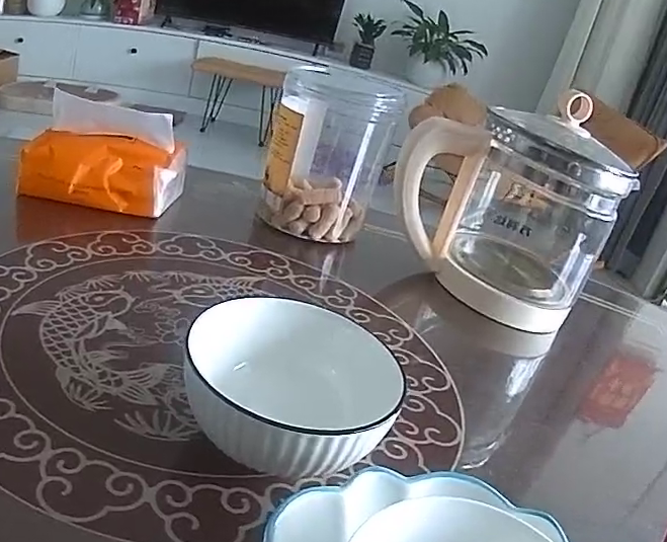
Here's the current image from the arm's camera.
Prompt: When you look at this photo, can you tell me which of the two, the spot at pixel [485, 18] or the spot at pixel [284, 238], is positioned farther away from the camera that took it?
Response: the spot at pixel [485, 18]

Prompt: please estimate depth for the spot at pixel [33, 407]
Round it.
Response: 0.30 metres

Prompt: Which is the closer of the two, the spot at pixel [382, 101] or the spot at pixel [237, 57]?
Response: the spot at pixel [382, 101]

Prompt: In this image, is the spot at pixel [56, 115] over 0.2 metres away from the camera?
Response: yep

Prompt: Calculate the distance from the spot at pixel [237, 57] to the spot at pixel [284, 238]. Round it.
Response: 2.42 metres

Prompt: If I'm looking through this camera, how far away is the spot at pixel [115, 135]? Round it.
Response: 0.54 metres

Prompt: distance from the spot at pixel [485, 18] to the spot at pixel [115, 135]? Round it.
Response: 2.68 metres

